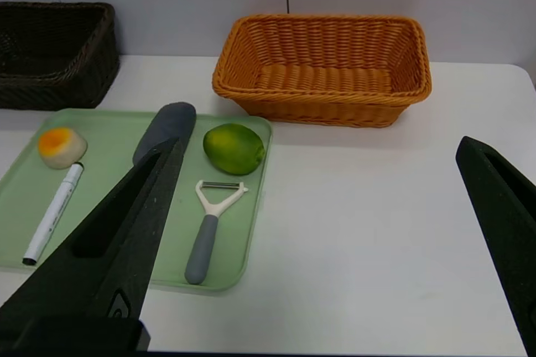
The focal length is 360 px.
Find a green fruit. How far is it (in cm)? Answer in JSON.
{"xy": [233, 147], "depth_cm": 45.9}
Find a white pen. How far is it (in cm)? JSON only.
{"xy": [54, 210], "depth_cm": 46.2}
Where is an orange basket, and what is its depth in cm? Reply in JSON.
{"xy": [322, 69], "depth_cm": 62.2}
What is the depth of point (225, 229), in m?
0.44
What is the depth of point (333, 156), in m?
0.52
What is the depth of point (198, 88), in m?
0.62
